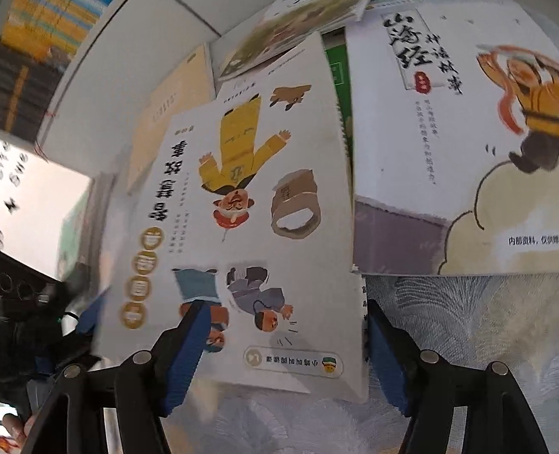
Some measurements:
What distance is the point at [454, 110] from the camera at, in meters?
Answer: 0.097 meters
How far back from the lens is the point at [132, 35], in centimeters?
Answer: 30.3 centimeters
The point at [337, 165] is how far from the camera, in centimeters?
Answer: 13.0 centimeters
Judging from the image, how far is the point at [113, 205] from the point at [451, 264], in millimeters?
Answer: 377 millimeters
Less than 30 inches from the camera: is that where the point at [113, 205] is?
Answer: Yes
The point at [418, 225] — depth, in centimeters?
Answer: 9.8 centimeters
